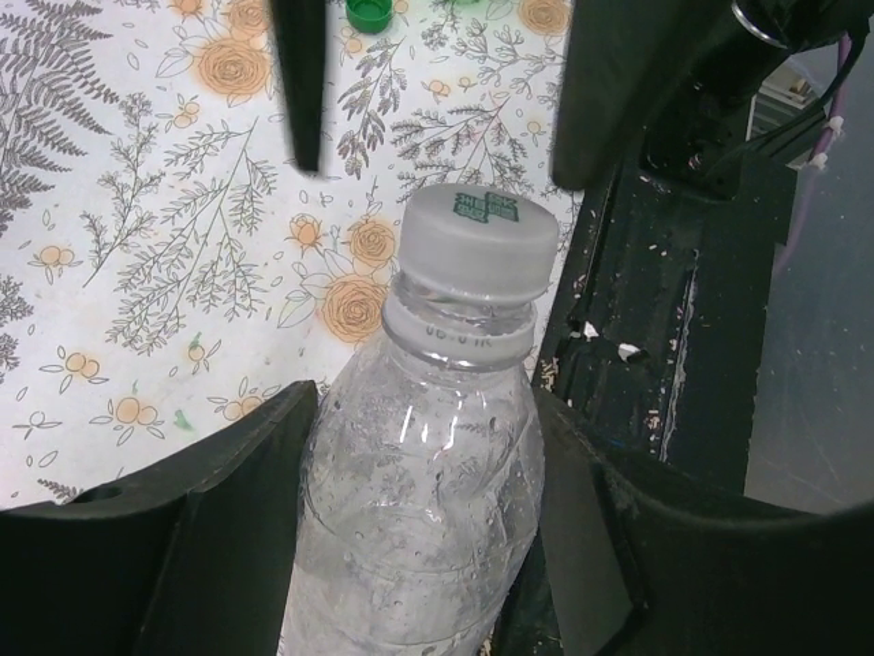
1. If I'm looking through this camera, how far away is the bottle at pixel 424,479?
Looks like 10.7 cm.
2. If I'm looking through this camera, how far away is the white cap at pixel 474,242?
Looks like 9.1 cm.
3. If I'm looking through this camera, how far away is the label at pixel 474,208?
Looks like 9.8 cm.
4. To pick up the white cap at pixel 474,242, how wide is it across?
About 2.8 cm, judging by the image.
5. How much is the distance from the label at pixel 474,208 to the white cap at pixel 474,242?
About 1.1 cm, straight-line.
